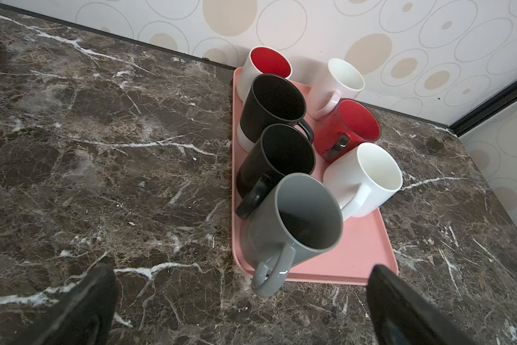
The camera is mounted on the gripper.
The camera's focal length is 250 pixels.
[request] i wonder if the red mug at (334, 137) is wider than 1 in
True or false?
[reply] True
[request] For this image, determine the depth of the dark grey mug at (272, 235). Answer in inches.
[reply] 10.1 in
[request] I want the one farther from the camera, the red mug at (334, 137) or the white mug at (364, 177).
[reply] The red mug
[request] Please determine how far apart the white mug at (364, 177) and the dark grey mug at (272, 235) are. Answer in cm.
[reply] 18.4 cm
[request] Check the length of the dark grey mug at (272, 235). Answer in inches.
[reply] 5.0 in
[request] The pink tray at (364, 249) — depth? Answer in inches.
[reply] 15.6 in
